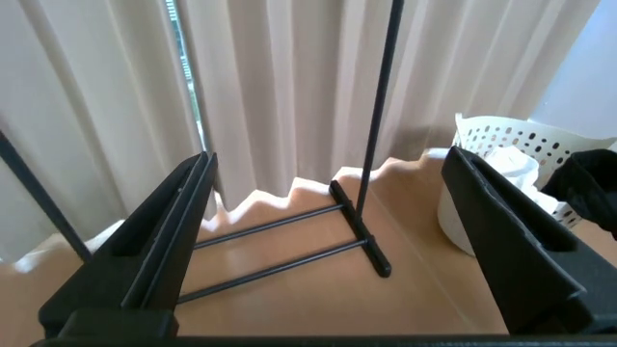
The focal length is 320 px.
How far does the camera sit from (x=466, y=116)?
126.6 centimetres

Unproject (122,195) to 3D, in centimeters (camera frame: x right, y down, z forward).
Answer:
(-50.6, 6.2, 86.5)

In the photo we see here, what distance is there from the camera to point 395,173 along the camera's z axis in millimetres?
1288

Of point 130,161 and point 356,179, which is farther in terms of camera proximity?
point 356,179

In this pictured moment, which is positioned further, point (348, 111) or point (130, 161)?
point (348, 111)

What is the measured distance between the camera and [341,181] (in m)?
1.245

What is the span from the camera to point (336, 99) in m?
0.954

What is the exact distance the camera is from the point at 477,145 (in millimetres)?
1069

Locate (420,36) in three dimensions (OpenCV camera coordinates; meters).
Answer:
(0.350, -0.419, 0.963)

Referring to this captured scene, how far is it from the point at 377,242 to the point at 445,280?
227 millimetres

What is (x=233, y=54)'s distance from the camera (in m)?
0.798

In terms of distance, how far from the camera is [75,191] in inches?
34.02

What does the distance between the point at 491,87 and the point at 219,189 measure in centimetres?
107.9

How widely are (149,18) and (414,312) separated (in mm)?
958

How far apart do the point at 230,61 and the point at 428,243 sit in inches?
32.17

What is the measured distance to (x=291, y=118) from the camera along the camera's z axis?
0.997m

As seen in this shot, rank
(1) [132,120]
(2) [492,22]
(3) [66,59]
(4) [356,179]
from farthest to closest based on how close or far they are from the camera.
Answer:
(4) [356,179]
(2) [492,22]
(1) [132,120]
(3) [66,59]

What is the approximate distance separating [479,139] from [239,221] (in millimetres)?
858

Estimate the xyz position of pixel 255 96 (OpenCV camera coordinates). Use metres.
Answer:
(-0.140, -0.211, 0.875)

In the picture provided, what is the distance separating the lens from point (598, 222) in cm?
70.2

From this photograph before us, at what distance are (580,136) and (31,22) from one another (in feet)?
4.526

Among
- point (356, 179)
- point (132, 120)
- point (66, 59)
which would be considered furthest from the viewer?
point (356, 179)

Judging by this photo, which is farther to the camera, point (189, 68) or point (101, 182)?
point (101, 182)
